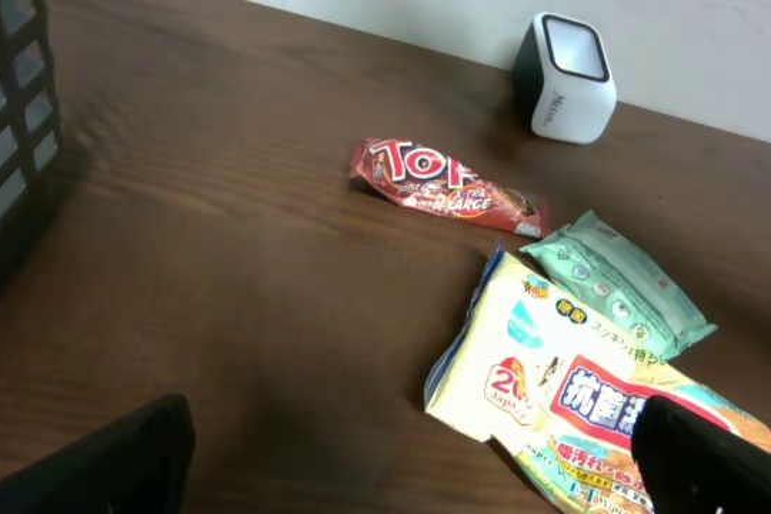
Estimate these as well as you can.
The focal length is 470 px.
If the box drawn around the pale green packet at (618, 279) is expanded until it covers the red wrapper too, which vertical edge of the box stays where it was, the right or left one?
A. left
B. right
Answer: B
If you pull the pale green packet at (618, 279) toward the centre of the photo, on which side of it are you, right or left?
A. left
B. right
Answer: A
